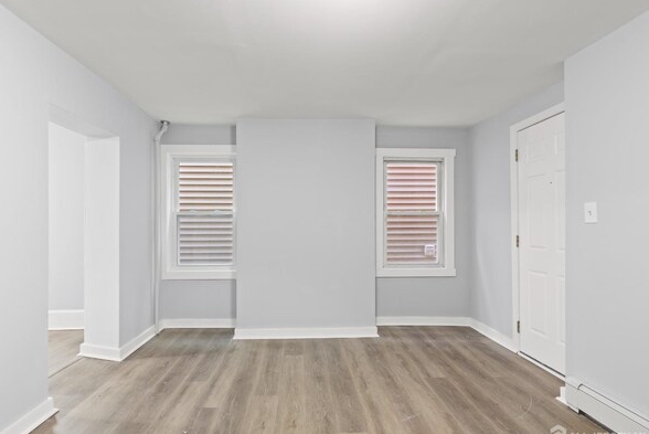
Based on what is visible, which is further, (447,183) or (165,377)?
(447,183)

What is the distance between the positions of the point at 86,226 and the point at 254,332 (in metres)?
2.03

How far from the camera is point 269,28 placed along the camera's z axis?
232 cm

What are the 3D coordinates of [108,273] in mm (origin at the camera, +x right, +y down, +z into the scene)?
(-2048, 535, 3482)

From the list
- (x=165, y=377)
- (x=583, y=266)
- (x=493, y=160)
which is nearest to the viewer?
(x=583, y=266)

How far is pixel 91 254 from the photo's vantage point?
349 cm

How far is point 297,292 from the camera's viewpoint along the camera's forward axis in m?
4.27

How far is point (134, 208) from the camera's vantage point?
3.82 metres

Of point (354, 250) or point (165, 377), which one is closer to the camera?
point (165, 377)

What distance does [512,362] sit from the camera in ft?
11.5

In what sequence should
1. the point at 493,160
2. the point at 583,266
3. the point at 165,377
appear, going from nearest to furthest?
the point at 583,266, the point at 165,377, the point at 493,160

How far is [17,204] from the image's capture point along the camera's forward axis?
2157 mm

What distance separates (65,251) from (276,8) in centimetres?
412

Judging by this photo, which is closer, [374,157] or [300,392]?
[300,392]

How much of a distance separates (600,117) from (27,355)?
3.91 m

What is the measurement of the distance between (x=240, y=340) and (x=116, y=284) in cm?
140

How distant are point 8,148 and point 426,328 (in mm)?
4328

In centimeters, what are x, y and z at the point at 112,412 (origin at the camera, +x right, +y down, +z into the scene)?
(-145, 134, 249)

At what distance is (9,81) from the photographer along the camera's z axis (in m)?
2.12

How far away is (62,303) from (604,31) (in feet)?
19.1

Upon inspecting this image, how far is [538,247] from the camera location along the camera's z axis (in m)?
3.53

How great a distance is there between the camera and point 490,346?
3.97 m

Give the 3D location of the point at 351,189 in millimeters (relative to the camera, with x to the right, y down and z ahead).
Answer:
(310, -317, 4338)
